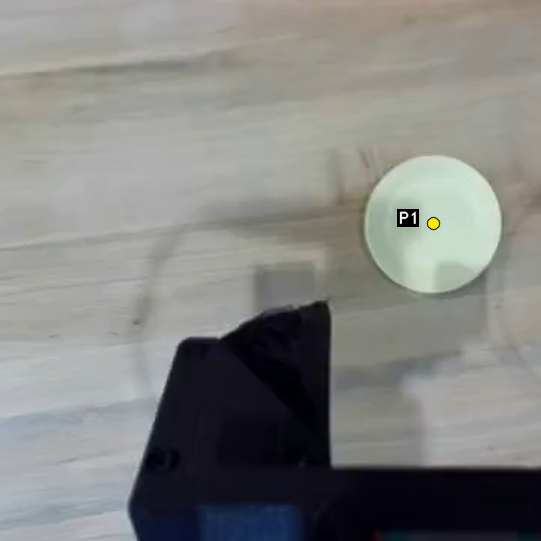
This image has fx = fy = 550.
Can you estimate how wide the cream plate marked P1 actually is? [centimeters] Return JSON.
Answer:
{"estimate_cm": 11.6}
